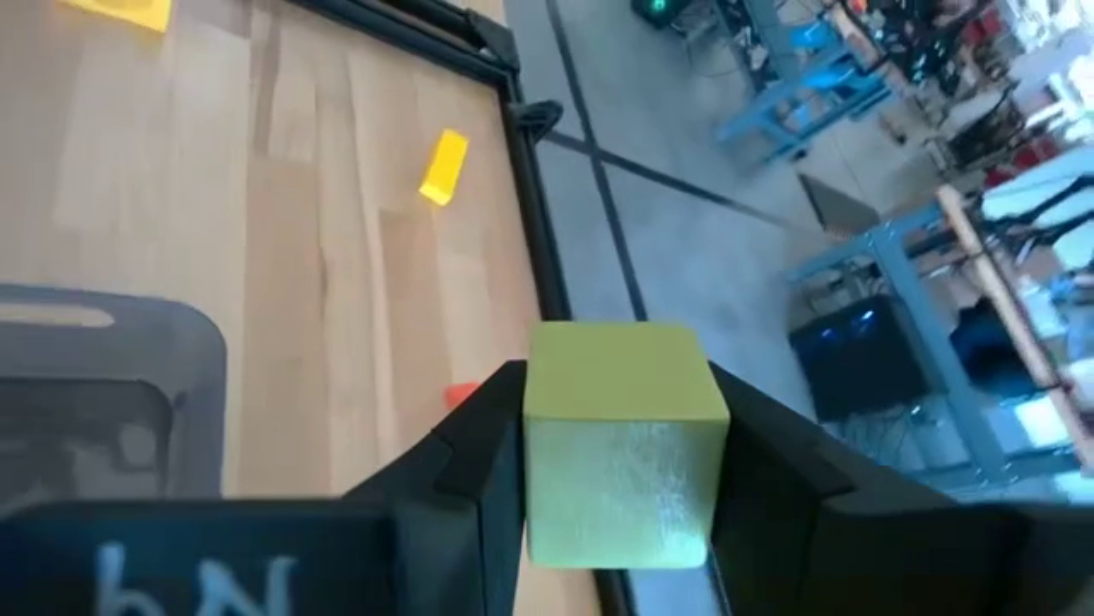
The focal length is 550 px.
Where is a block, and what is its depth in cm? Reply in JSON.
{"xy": [624, 404], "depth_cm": 8.6}
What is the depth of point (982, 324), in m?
2.51
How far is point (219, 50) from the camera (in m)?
0.40
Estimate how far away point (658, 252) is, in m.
2.35
